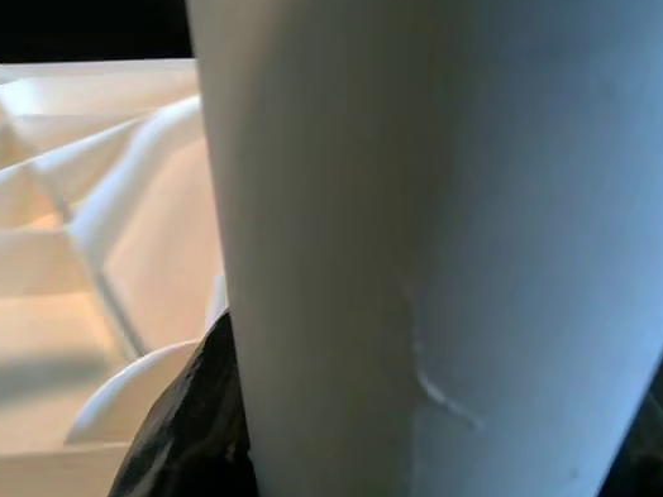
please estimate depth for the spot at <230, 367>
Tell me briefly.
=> About 6.5 cm.
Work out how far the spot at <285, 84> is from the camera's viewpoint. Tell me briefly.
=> That's 4.9 cm.
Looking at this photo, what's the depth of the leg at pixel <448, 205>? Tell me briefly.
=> About 4.7 cm.
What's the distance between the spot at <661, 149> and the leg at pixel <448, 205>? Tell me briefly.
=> That's roughly 2.0 cm.
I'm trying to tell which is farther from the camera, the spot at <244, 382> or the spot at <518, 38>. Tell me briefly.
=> The farther one is the spot at <244, 382>.
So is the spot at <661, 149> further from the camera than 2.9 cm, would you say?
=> yes
